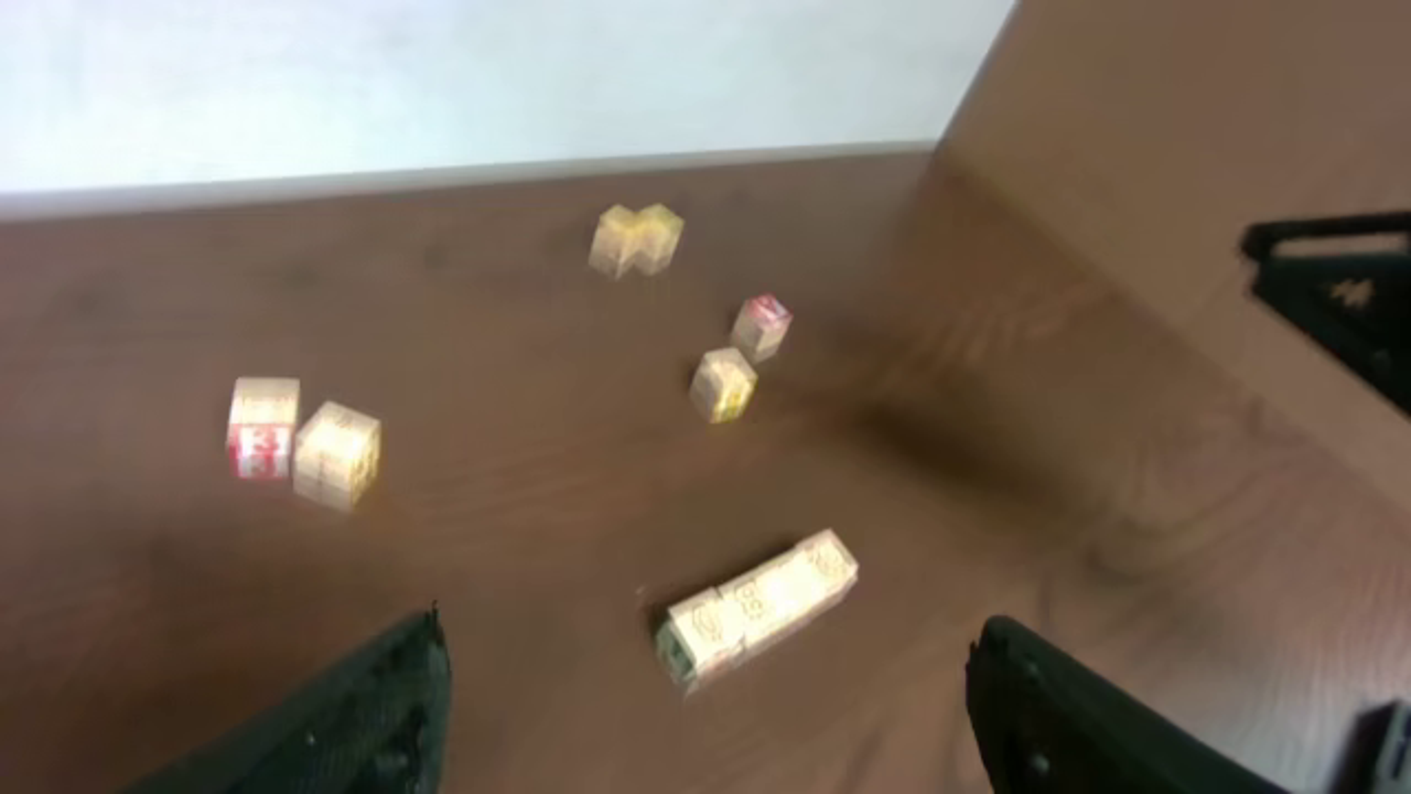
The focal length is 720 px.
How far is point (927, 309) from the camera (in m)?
0.716
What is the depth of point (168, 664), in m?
0.301
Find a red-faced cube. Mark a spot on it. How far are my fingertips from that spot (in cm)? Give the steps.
Where the fingertips would meet: pixel (704, 651), depth ~ 9.5 cm
Red-faced cube: pixel (267, 395), depth ~ 36.9 cm
Ahead = object depth - fingertip depth = 36.9 - 9.5 = 27.4 cm
Right of the fingertips ~ -22.9 cm
Down from the fingertips ~ -3.5 cm
Total distance = sqrt(ahead**2 + right**2 + down**2) = sqrt(27.4**2 + (-22.9)**2 + (-3.5)**2) = 35.9 cm
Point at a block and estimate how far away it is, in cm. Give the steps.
Position in the image: (340, 437)
Edges: (318, 502), (353, 411)
Size in pixels = sqrt((353 - 318)**2 + (502 - 411)**2) = 97 px
Actual size ~ 5.1 cm
Distance from the camera = focal length * actual size / size in pixels = 720 * 5.1 / 97 = 37.9 cm
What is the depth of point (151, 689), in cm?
29.3
